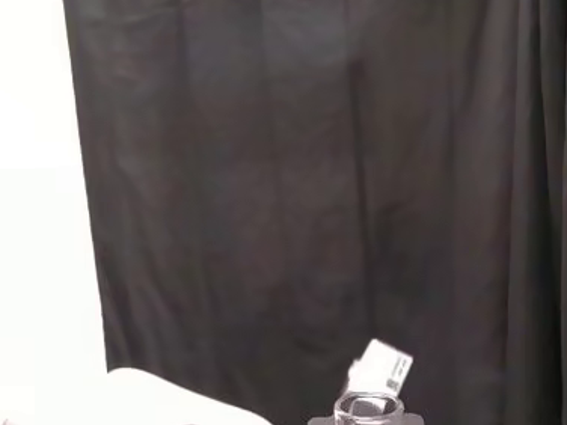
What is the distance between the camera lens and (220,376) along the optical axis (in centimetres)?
134.8

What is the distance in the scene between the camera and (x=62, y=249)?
217.3cm

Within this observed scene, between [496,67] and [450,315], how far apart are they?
47.6cm

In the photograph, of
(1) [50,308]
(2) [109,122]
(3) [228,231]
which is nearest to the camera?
(3) [228,231]

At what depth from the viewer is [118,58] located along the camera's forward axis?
1.400m

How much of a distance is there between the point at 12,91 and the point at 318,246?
4.873ft

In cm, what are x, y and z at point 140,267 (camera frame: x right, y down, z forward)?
(-32.8, 12.9, 140.4)

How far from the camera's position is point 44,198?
218.1 cm

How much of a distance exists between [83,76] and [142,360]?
68.1cm

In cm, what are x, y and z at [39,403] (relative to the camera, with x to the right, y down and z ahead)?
(-17.9, 14.1, 44.8)

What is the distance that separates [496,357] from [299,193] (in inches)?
20.04

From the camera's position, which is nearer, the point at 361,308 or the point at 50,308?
the point at 361,308

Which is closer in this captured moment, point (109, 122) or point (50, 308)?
point (109, 122)

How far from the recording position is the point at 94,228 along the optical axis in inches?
56.40

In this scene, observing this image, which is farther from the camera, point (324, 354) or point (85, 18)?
point (85, 18)

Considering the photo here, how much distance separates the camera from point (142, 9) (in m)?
1.370

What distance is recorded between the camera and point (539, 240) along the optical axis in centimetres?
92.1

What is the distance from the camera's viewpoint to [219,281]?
133.2cm

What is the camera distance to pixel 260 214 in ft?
4.221

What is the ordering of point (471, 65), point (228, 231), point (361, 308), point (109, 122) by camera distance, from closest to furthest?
point (471, 65) < point (361, 308) < point (228, 231) < point (109, 122)

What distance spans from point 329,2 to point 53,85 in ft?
4.207

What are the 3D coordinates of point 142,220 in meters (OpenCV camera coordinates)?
(-0.322, 0.020, 1.398)

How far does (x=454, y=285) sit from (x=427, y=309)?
3.06 inches
